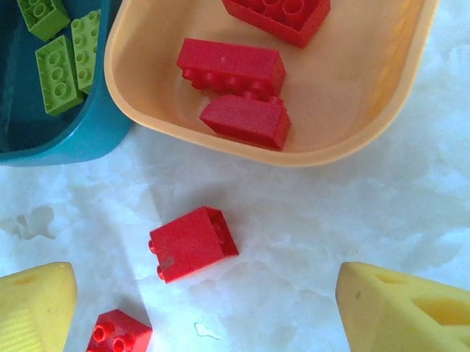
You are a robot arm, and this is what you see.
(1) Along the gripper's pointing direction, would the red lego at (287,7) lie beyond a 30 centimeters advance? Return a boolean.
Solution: false
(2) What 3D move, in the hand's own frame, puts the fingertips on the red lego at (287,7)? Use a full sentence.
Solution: The TCP reaches the red lego at (287,7) after a tool-frame translation of 0.052 meters to the right, 0.062 meters up and 0.163 meters forward.
